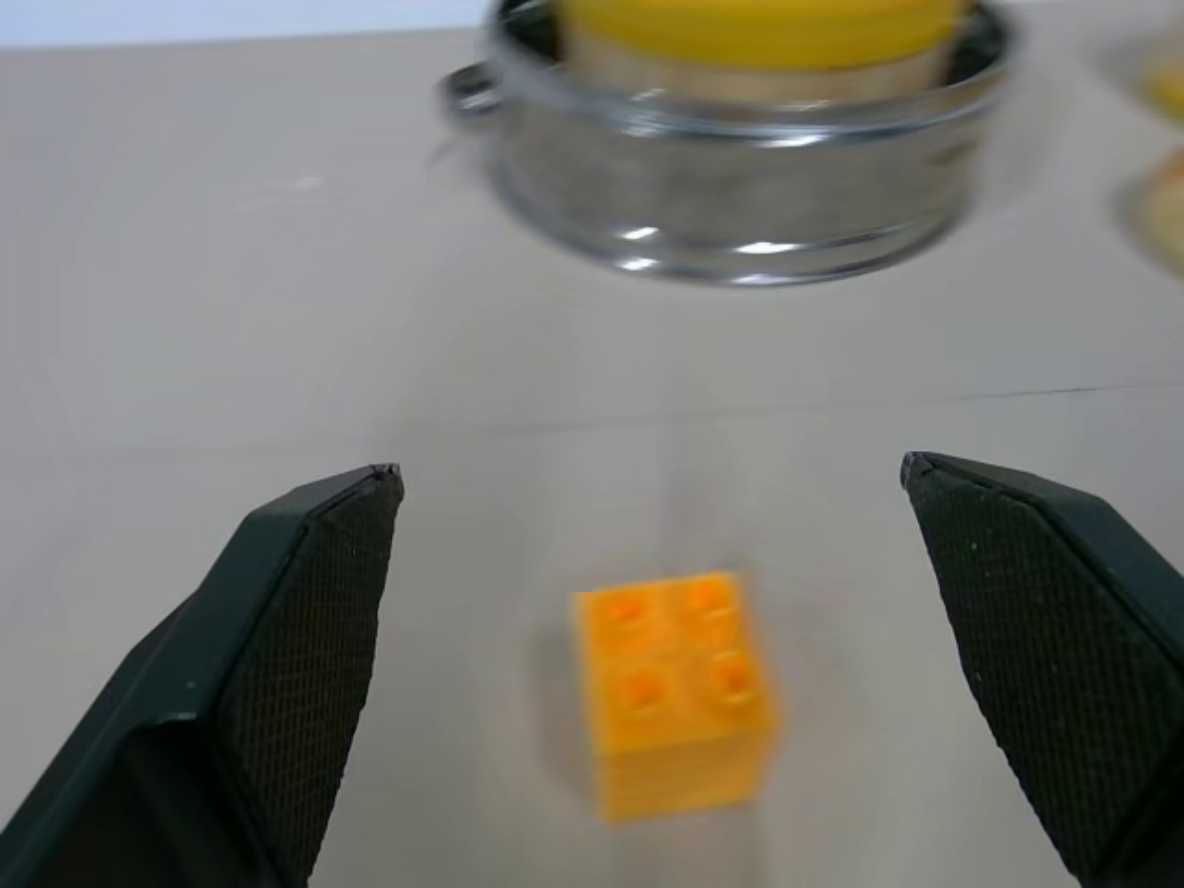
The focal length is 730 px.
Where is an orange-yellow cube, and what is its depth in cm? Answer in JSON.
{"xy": [670, 690], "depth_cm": 13.1}
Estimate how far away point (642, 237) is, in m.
0.275
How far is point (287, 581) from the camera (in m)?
0.066
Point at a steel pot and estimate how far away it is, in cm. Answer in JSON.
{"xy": [740, 176], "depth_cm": 25.2}
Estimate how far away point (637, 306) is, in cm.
27.3
